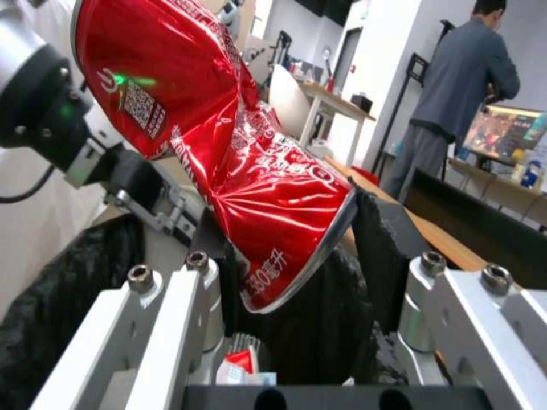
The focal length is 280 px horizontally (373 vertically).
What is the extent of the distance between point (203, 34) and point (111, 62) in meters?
0.040

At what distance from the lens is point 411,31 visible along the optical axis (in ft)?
10.535

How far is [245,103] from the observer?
4.89 inches

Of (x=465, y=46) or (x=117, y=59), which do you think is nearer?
(x=117, y=59)

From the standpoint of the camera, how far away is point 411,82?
11.314 feet

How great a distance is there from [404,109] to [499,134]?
1.339 meters

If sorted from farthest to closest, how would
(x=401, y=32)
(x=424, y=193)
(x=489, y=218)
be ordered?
(x=401, y=32)
(x=424, y=193)
(x=489, y=218)

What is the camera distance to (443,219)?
4.435 ft

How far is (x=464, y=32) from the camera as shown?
1.911 metres

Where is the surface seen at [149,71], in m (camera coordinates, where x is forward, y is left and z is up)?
(0.118, 0.054, 0.043)

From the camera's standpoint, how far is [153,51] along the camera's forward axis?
0.116m

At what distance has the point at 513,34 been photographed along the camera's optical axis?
12.629 feet

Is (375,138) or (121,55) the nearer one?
(121,55)

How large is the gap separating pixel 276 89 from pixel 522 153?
6.769 feet

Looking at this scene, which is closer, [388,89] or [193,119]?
[193,119]

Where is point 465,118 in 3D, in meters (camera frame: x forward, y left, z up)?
(1.942, -1.343, 0.456)

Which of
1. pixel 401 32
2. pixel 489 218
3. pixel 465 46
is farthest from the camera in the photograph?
pixel 401 32

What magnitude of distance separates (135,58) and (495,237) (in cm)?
138.0

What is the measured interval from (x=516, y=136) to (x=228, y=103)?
2.807 metres

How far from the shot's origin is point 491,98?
2039 millimetres

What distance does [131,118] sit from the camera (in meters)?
0.124

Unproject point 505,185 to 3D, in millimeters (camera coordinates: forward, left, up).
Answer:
(2001, -1668, 108)

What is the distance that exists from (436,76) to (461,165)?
2.221ft
